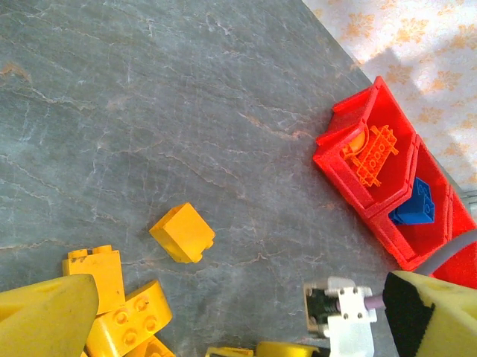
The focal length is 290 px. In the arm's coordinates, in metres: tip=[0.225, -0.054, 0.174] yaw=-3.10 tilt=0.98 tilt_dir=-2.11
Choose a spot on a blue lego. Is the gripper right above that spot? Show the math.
Blue lego: pixel (414, 207)
Spot straight below the gripper: (114, 281)
Error right in the picture ≈ 0.408 m
Error up in the picture ≈ 0.096 m
Picture right, in the arm's axes = (cos(yaw), sin(yaw)) = (cos(-3.10), sin(-3.10)) = (-0.999, -0.042)
Picture up, in the arm's axes = (-sin(yaw), cos(yaw)) = (0.042, -0.999)
Move = error right × picture right + error up × picture up = 0.408 × (-0.999, -0.042) + 0.096 × (0.042, -0.999) = (-0.404, -0.113) m
Target = tip + move = (0.225, -0.054) + (-0.404, -0.113) = (-0.179, -0.167) m
Length of the move = √((-0.404)² + (-0.113)²) = 0.420 m
Lined up (within 0.02 m)? 0.420 ≥ 0.02, so no
